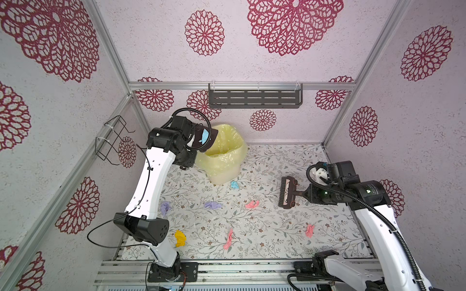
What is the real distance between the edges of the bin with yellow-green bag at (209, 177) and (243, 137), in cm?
26.0
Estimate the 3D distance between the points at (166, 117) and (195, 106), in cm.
20.6
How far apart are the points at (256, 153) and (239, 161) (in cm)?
36.2
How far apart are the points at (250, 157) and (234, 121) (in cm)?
25.0
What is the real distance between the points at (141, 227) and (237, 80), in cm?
81.1
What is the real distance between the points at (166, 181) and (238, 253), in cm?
56.1
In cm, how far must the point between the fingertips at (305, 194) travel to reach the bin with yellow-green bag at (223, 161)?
36.9
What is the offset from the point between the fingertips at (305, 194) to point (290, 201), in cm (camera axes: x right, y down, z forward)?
-3.2, 4.5, 8.3
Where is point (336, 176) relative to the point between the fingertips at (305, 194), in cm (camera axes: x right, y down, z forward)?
1.6, -8.5, -17.9
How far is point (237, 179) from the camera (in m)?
1.060
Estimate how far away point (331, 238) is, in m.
0.851
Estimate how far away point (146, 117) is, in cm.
109.9
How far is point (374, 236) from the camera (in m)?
0.425
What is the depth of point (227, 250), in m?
0.815
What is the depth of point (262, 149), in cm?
122.0
